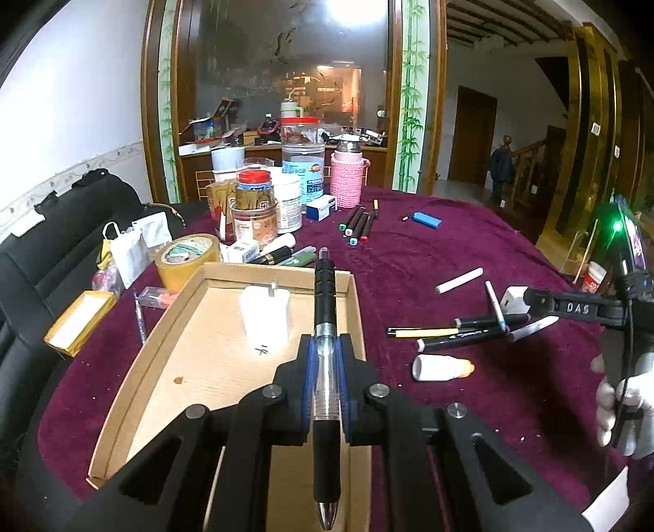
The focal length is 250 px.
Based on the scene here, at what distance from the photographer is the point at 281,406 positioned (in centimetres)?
7.5

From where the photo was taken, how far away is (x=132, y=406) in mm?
158

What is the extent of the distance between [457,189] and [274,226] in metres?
4.468

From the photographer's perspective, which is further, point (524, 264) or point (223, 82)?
point (223, 82)

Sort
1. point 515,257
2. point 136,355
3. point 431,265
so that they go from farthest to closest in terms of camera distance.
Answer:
point 515,257
point 431,265
point 136,355

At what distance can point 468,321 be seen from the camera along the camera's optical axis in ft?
0.939

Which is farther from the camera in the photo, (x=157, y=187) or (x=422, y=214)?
(x=157, y=187)

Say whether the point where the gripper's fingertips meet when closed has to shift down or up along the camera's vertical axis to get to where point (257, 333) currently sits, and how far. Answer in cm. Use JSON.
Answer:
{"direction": "down", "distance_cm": 2.6}

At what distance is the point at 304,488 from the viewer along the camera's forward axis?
14.2 centimetres

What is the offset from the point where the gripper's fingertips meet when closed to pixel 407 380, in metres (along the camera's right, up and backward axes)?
(0.085, -0.074, -0.104)

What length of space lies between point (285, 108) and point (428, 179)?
0.928 meters

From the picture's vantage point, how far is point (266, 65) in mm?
1035

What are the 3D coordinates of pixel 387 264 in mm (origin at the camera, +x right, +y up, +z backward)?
(104, 17, -413)

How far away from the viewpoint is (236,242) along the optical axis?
394mm

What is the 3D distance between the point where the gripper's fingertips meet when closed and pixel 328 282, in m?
0.034

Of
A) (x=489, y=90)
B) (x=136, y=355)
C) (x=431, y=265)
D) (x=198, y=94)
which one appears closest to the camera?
(x=136, y=355)

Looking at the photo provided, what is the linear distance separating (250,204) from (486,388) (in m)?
0.416

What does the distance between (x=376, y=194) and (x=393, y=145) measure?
2.192 feet

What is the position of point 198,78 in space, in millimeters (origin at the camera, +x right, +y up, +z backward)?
(-791, 1226, -1059)

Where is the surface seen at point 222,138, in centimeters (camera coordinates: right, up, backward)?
(-60.6, 80.5, -124.1)

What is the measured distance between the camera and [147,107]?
1002 millimetres

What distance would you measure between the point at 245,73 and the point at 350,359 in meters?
1.621

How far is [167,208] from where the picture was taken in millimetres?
1175

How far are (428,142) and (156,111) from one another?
1.715 meters

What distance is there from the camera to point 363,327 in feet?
0.970

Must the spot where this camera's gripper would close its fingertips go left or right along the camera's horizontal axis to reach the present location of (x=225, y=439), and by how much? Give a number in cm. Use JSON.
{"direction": "left", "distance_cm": 3.2}

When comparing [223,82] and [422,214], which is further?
[223,82]
